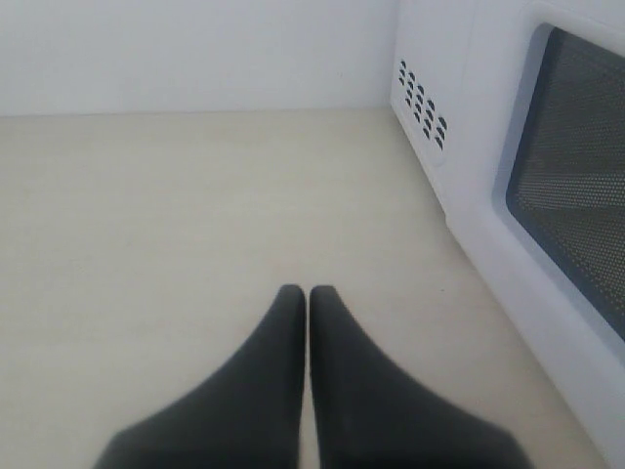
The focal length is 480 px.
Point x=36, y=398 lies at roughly 315 mm from the camera.
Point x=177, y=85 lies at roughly 677 mm from the camera.
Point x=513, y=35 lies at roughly 312 mm from the camera.
